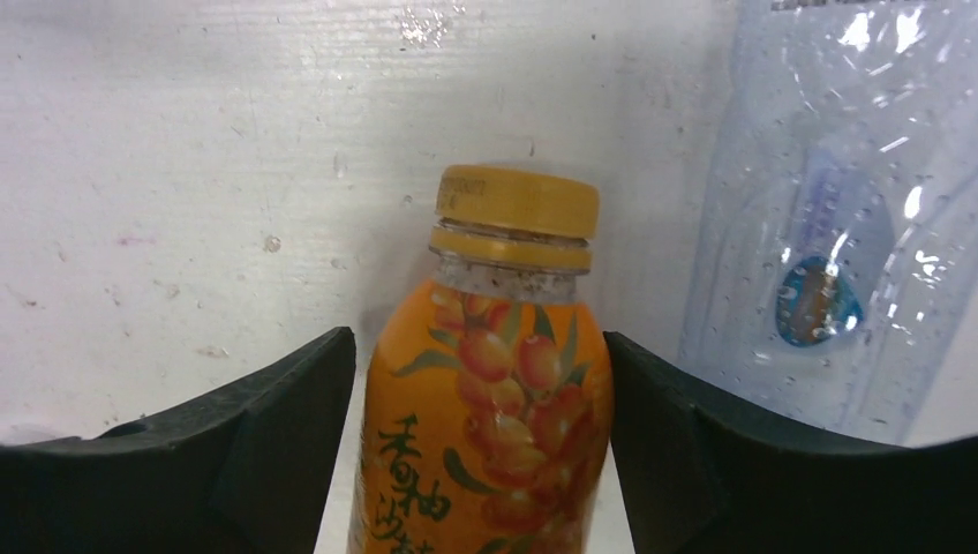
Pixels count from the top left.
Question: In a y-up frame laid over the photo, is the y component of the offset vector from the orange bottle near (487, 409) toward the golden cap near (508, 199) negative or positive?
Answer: positive

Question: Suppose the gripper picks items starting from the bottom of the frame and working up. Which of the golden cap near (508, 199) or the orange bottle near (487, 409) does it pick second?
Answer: the golden cap

